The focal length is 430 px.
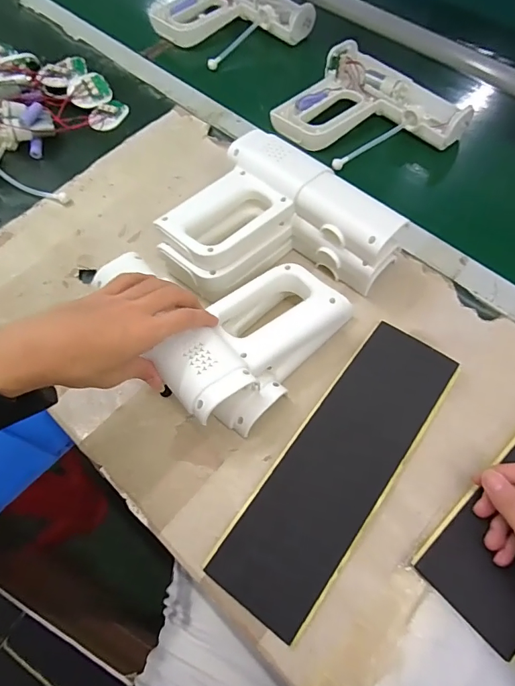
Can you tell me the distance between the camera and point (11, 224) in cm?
59.1

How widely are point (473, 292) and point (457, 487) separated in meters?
0.23

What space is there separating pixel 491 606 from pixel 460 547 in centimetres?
4.6

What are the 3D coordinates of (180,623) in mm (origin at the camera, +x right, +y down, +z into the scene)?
(-91, 333, 510)

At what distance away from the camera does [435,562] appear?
1.183 ft

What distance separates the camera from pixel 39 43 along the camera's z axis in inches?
28.35

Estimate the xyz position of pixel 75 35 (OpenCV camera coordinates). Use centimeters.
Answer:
(-30.2, -50.9, 73.7)

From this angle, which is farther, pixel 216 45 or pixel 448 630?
pixel 216 45

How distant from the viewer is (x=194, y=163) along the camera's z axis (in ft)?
1.99

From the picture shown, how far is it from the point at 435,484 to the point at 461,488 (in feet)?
0.07

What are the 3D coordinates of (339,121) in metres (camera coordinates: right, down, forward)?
(0.112, -0.299, 0.588)

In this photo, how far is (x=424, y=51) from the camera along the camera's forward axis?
76.5 centimetres

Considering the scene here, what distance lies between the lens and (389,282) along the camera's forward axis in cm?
49.4

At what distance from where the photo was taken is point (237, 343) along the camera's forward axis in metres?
0.41

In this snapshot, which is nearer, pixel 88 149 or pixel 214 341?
pixel 214 341

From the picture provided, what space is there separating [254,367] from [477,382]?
22.4cm

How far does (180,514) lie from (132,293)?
205mm

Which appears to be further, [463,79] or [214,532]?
[463,79]

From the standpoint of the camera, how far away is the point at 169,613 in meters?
0.53

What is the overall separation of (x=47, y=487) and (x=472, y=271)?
36.66 inches

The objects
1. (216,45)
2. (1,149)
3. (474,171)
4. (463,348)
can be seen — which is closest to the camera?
(463,348)

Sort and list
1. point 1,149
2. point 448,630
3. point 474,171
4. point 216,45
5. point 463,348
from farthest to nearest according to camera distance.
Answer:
point 474,171 > point 216,45 > point 1,149 > point 463,348 > point 448,630

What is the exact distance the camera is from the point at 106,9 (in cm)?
133.0
